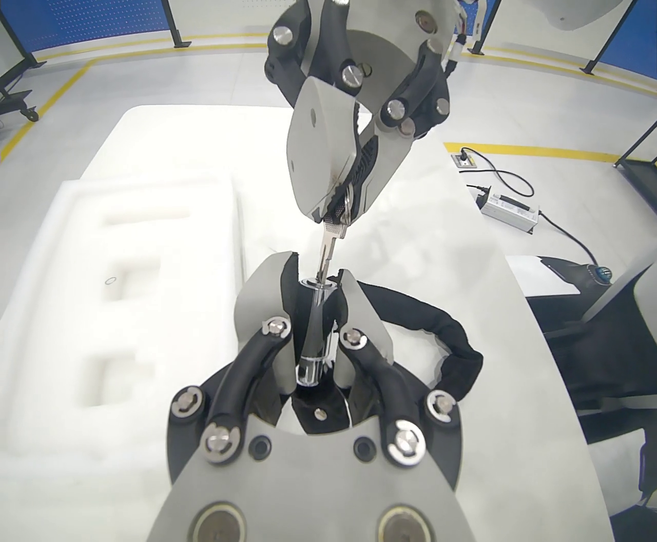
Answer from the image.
Point (202, 25): less than 100 cm from camera?
Options: No | Yes
No

Which is further off, the lock at (313, 328) or point (384, 407)?
Options: the lock at (313, 328) | point (384, 407)
the lock at (313, 328)

farther from camera: point (206, 322) than the small silver key at (328, 249)?
Options: No | Yes
Yes

Is point (283, 318) nearer to the camera than point (144, 522), or the other way round?
Options: point (144, 522) | point (283, 318)
point (283, 318)

